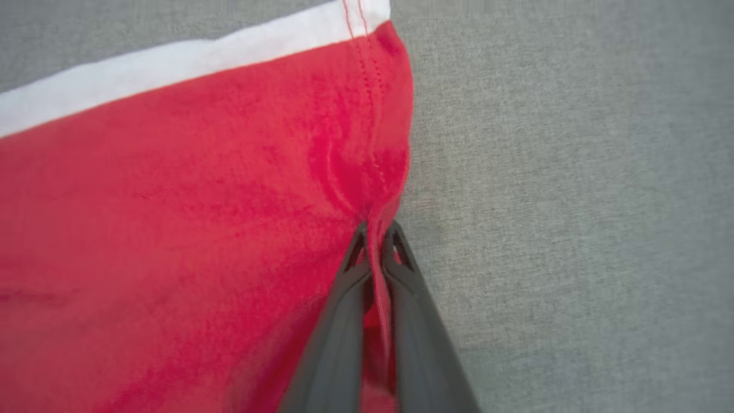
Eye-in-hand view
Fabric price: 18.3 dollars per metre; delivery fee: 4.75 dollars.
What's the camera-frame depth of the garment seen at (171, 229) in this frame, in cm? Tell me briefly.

About 11.4 centimeters from the camera.

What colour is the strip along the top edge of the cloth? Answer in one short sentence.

The strip along the top edge is white.

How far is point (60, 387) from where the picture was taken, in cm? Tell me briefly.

About 10.6 centimeters from the camera.

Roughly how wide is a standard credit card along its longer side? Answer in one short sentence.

A standard credit card is about 8.56 centimetres along its longer side.

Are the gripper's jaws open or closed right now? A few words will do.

Closed, pinching the fabric

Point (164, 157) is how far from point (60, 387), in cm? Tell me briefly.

Roughly 10.2 centimeters.

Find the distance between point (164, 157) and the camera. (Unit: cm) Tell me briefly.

That's 11.7 centimeters.

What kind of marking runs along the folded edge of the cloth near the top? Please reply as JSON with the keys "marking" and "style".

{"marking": "stitching", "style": "parallel lines"}

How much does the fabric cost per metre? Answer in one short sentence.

The fabric costs 18.3 dollars per metre.

